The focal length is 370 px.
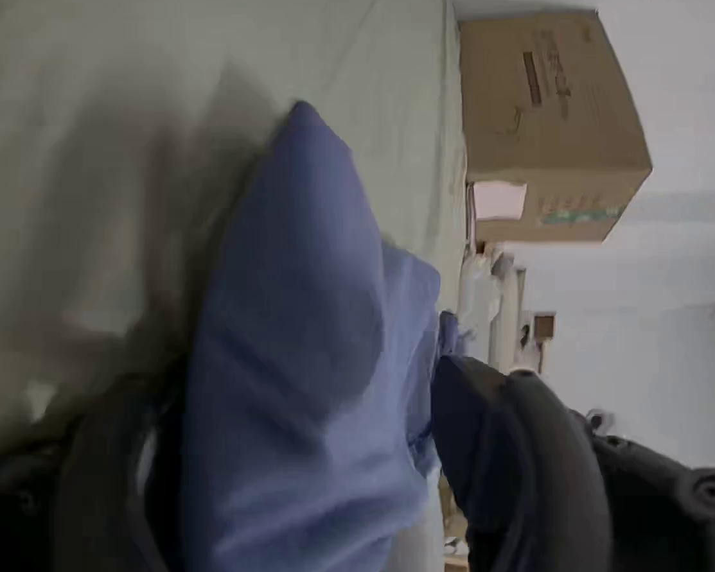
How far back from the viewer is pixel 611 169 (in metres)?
0.71

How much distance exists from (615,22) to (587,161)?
629 millimetres

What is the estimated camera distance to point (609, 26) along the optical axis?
0.81m

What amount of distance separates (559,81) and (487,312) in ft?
2.16

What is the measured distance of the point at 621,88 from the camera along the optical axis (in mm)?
728

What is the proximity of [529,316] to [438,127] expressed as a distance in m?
2.92

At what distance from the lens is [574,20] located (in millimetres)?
807

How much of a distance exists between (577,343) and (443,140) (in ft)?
10.31

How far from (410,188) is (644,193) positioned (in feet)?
7.70

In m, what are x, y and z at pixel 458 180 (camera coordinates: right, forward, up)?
(0.184, 0.621, 0.184)

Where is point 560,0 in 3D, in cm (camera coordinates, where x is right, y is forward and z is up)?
(66.6, 78.0, 83.5)

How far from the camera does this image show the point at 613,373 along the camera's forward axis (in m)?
2.71

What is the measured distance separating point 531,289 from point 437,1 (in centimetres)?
302.9

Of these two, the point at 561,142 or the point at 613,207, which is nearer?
the point at 561,142

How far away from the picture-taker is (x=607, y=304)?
2.83 m

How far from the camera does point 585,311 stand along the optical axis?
2.90 meters

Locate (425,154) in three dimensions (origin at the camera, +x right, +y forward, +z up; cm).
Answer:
(6.7, 33.2, 12.5)

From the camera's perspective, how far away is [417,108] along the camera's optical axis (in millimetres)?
305

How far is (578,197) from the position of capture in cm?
85.5
